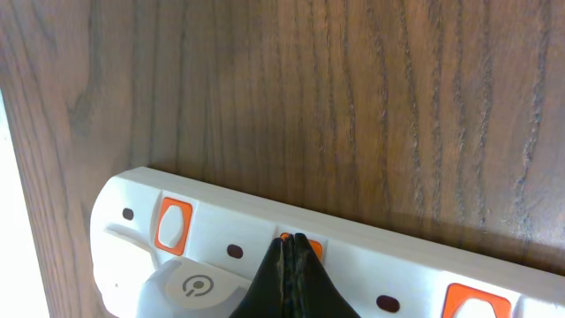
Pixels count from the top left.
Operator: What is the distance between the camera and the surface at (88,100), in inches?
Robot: Approx. 6.2 inches.
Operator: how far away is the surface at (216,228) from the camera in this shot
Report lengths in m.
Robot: Approx. 0.112 metres.
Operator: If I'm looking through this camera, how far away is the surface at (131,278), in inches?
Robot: Approx. 5.1 inches.
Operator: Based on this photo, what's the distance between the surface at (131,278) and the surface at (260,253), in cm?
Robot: Approx. 6.9 centimetres.
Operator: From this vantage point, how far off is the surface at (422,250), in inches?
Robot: Approx. 3.7 inches.
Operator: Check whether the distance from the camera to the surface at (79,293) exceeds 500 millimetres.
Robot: Nope.
